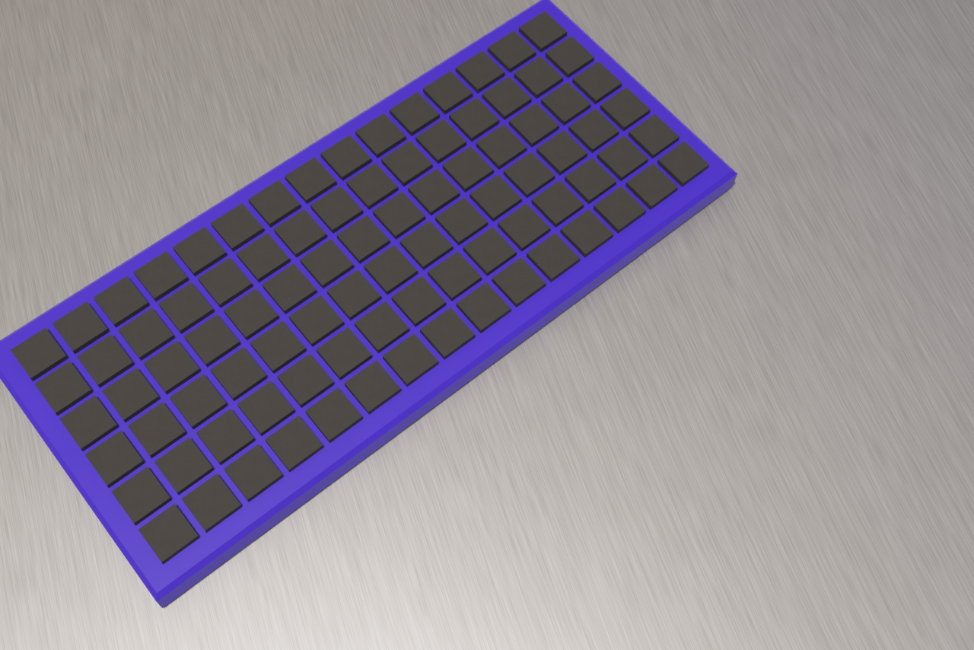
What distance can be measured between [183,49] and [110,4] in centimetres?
4.7

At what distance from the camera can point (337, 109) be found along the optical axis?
548mm

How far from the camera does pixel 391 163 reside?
51.5 centimetres

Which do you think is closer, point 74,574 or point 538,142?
point 74,574

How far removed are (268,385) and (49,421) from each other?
3.37 inches

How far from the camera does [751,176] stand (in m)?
0.536

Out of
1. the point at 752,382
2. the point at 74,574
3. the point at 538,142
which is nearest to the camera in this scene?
the point at 74,574

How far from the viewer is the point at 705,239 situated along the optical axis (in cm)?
52.1

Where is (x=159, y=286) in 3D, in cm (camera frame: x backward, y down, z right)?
(-48.5, -1.6, -13.5)

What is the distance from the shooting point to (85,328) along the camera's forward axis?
475 millimetres

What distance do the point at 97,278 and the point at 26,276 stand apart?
0.099 ft

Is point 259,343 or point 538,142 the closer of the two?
point 259,343

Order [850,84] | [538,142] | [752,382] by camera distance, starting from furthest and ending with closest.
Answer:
[850,84]
[538,142]
[752,382]

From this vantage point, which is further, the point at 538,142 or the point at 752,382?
the point at 538,142

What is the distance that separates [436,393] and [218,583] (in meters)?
0.111

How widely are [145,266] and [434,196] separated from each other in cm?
12.4

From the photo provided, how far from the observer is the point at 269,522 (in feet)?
1.477

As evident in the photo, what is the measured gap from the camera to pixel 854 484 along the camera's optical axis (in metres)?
0.471

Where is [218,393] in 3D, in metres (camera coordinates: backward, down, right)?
(-0.467, 0.027, -0.106)

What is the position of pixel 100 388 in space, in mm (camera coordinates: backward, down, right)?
(-467, 25, -153)

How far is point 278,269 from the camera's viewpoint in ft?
1.615

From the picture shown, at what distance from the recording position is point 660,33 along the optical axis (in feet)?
1.879

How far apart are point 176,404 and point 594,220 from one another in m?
0.189
